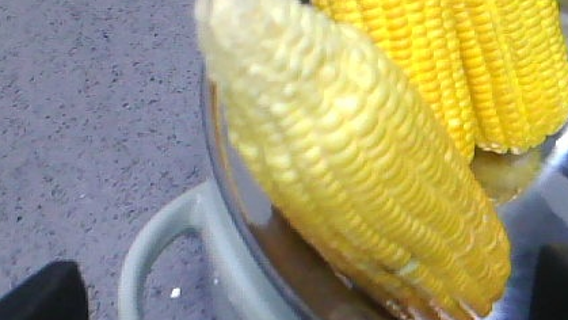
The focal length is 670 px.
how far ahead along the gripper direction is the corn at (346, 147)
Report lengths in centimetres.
Approximately 2.8cm.

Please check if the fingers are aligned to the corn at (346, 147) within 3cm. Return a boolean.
True

